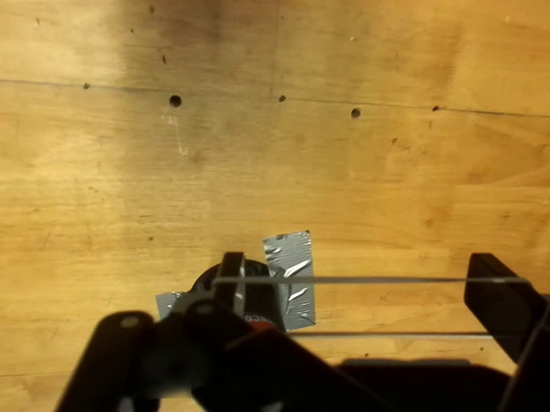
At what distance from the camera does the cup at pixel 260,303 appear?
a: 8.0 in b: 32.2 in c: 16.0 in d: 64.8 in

c

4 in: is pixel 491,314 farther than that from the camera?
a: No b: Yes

b

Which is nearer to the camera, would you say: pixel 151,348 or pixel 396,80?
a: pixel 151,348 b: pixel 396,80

a

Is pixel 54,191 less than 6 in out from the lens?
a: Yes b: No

b

